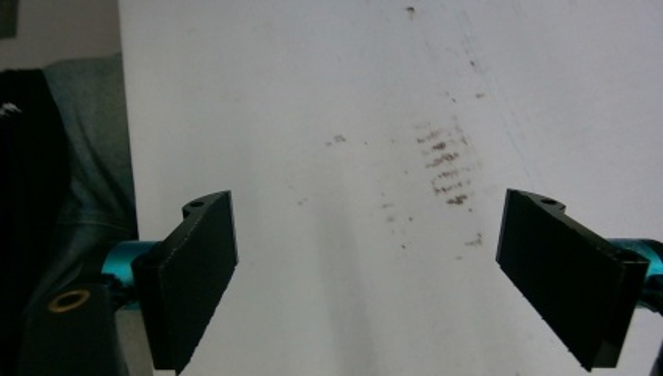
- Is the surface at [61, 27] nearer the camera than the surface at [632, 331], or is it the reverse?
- The surface at [632, 331] is closer to the camera.
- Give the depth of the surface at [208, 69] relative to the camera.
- 28.9 cm or so.
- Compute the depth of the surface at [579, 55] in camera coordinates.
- I'd say 30.1 cm.
